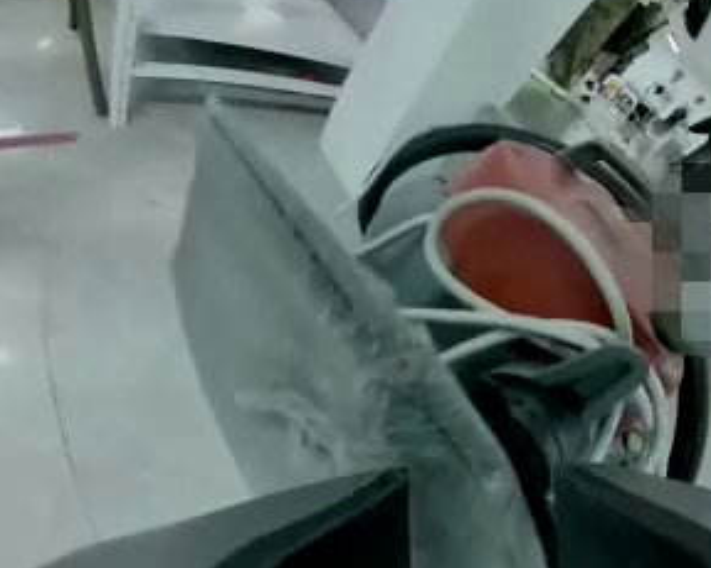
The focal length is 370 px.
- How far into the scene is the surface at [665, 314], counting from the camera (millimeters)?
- roughly 100mm
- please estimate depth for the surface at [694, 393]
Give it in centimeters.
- roughly 26.3cm
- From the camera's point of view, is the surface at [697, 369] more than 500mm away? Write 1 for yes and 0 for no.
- 0
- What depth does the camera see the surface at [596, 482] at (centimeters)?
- roughly 6.4cm
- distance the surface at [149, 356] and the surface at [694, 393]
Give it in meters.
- roughly 0.635m
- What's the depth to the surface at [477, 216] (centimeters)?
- roughly 18.9cm
